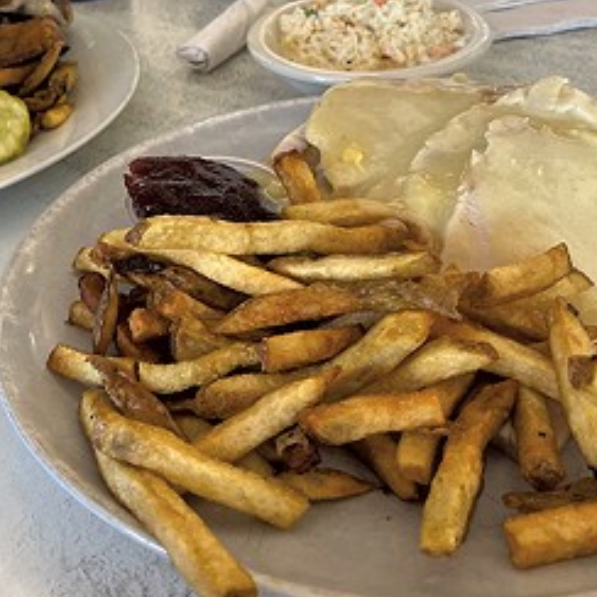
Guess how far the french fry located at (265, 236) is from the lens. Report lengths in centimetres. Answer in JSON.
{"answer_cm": 63.5}
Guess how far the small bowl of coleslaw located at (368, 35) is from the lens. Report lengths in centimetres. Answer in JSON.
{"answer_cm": 85.0}
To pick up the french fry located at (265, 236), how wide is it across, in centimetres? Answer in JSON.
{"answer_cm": 1.2}
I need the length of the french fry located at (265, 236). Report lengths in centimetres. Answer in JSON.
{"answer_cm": 10.3}
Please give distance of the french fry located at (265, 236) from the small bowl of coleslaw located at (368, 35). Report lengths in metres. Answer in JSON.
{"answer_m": 0.240}
